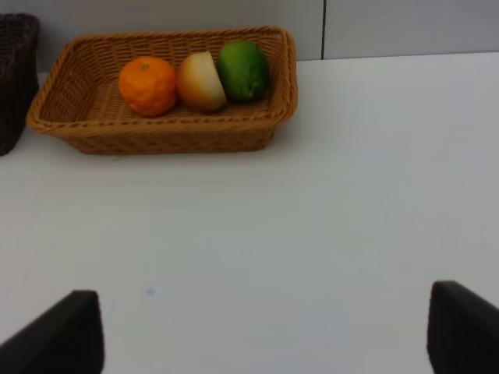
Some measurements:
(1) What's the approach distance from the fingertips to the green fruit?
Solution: 44 centimetres
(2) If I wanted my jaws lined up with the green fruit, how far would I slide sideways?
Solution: left by 1 centimetre
